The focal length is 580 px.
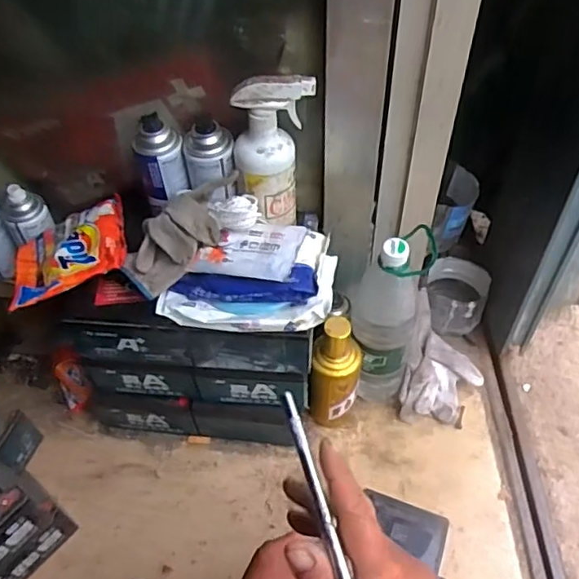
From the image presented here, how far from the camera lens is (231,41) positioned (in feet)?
2.04

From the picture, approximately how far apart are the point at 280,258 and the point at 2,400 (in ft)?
1.94

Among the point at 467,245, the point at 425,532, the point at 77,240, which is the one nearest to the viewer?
the point at 425,532

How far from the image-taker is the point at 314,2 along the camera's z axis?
0.57 meters

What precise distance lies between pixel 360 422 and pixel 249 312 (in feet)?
1.10

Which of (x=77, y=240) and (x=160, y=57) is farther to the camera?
(x=77, y=240)

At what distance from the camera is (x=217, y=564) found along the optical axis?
78.1 centimetres

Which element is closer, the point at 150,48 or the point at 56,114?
the point at 150,48

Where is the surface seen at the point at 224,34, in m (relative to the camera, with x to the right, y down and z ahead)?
(-0.069, -0.271, 0.618)

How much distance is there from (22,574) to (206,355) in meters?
0.38

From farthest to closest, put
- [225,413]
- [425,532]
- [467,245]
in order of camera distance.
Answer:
[467,245], [225,413], [425,532]

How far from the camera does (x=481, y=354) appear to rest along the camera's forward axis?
0.97 m

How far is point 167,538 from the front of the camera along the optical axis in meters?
0.80

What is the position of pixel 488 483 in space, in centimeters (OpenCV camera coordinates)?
(28.4, 27.8, 83.7)

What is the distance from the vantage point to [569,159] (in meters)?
0.67

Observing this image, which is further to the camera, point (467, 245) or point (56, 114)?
point (467, 245)

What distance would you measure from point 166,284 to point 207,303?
5.2 cm

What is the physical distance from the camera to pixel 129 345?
28.43 inches

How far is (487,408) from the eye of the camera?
906mm

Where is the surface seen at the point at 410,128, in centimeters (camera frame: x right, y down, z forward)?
(14.5, -19.3, 70.2)

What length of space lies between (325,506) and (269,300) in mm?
329

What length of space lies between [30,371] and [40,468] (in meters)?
0.17

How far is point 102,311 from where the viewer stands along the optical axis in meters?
0.68
